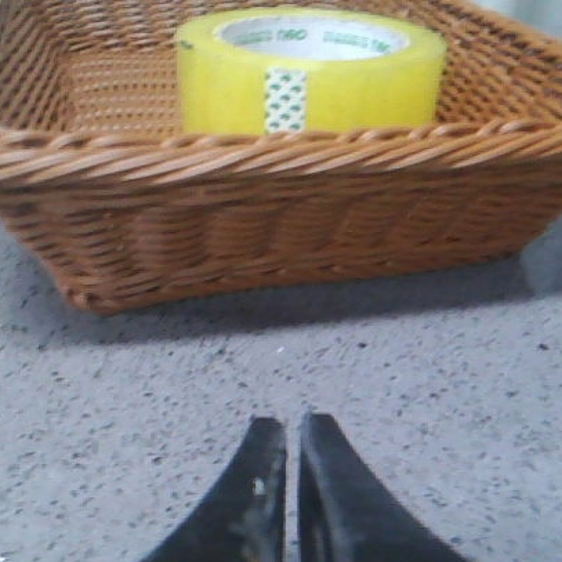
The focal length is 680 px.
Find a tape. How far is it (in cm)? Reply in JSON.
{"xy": [285, 68], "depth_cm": 24.3}
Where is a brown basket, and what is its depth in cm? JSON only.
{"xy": [43, 104], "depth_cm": 29.8}
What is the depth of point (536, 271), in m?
0.260
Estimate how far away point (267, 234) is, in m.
0.208
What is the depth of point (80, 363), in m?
0.202
